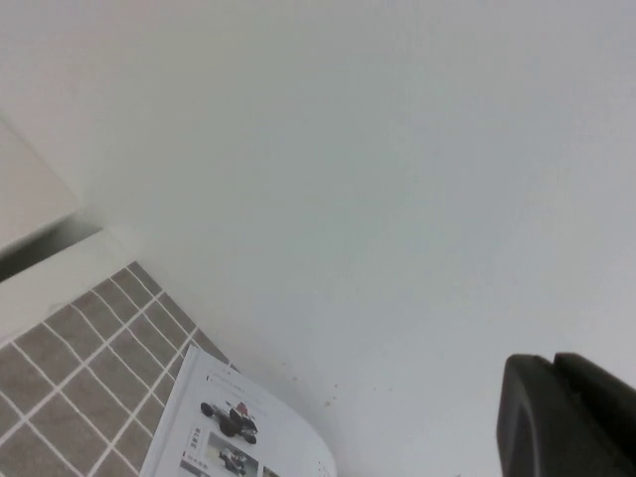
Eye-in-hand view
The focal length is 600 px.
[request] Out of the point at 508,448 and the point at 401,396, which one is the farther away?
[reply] point at 401,396
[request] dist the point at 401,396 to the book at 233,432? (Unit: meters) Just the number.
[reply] 0.180
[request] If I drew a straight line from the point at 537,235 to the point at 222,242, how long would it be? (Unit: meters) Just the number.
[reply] 0.287
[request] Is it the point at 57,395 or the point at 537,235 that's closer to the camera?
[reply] point at 57,395
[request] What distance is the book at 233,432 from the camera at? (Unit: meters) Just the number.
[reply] 0.506
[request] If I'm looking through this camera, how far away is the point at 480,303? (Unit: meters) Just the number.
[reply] 0.552
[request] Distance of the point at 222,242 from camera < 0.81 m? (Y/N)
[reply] Y.
